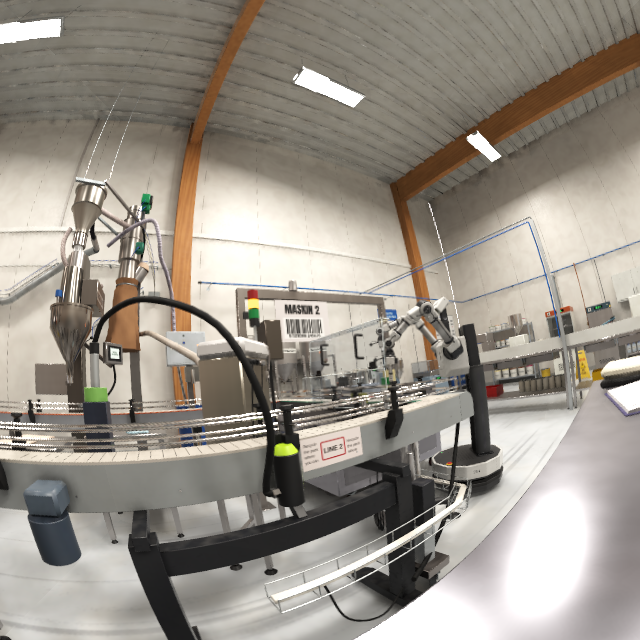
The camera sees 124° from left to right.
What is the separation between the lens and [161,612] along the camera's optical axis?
1.302ft

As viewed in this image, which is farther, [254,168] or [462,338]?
[254,168]

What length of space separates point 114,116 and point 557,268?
36.887ft

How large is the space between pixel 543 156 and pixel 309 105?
6.626 metres

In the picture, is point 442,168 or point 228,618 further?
point 442,168

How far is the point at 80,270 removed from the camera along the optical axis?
2088mm

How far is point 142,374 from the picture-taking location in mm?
3979

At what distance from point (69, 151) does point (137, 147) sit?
4.984 feet

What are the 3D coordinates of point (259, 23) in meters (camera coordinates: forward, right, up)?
(3.117, -1.020, 5.000)

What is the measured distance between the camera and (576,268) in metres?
5.488

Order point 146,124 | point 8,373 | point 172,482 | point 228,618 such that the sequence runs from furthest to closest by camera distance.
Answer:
point 146,124 → point 8,373 → point 228,618 → point 172,482

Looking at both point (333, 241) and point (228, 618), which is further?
point (333, 241)

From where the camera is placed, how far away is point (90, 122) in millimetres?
3977

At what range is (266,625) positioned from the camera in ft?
2.303

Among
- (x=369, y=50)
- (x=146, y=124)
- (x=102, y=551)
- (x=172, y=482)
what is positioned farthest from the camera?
(x=146, y=124)

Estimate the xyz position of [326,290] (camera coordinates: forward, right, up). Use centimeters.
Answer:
(583.5, 12.9, 58.4)

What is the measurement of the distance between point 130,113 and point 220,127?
2.115 meters

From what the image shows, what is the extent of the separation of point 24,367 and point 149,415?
10.189 ft

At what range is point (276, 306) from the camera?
2.444 meters

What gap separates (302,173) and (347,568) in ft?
24.450

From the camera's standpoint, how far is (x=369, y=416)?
1.184 metres

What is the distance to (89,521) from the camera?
1.364m

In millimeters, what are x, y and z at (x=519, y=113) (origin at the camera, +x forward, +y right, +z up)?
(4672, 4738, 4904)
